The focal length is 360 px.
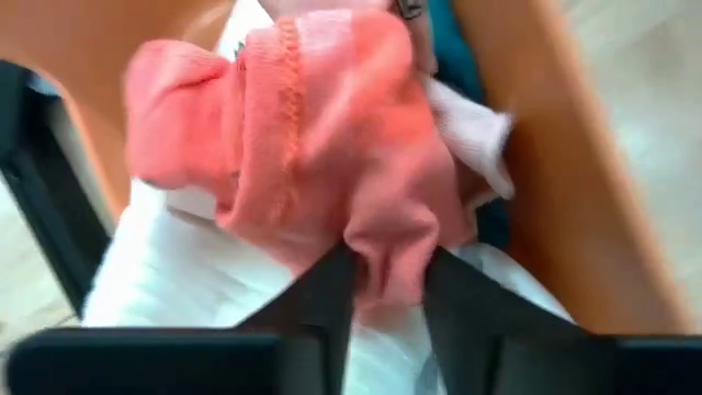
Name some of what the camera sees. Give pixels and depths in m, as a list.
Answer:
- white cloth [188,286]: 0.113 m
- pink-red cloth [307,143]: 0.086 m

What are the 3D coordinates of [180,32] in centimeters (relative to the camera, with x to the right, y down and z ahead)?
(-8.0, -7.8, 16.2)

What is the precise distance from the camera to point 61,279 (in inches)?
7.18

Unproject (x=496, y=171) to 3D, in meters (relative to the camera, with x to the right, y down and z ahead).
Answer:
(0.040, -0.008, 0.099)

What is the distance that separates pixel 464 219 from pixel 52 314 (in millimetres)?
240

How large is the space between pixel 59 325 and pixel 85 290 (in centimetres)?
4.9

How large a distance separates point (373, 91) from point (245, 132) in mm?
32

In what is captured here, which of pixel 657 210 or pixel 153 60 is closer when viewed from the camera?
pixel 153 60

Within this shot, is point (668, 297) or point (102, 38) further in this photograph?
point (102, 38)

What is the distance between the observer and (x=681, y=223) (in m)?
0.133

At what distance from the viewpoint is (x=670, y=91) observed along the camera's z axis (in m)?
0.131

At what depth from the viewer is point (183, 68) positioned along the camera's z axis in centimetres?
9.1

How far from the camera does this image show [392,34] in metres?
0.090

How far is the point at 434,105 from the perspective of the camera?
0.103 metres

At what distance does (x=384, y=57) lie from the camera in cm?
8.8

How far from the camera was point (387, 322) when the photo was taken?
107 millimetres

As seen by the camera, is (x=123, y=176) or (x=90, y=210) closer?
(x=123, y=176)

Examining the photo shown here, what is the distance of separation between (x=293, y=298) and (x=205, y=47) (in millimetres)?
145
